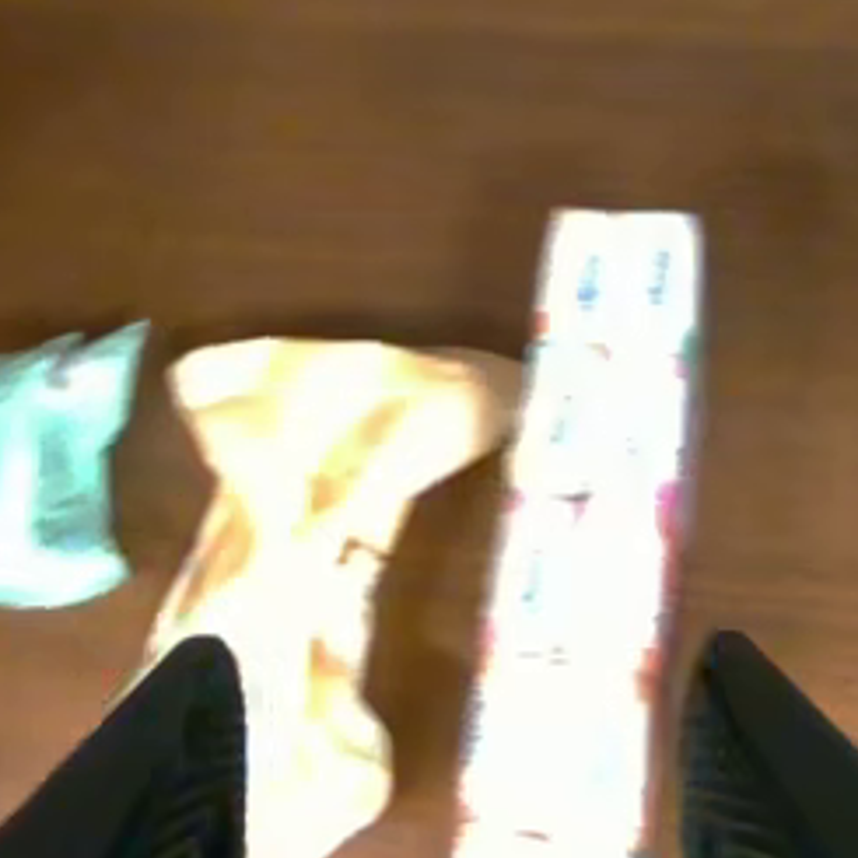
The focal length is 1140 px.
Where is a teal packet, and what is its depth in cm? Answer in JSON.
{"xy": [43, 467], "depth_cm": 45.6}
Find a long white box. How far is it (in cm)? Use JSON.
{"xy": [583, 541], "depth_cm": 38.4}
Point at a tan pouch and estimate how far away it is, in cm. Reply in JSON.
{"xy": [302, 551], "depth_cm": 43.7}
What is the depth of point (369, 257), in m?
0.519
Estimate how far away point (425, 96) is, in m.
0.546
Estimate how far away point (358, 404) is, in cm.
45.0
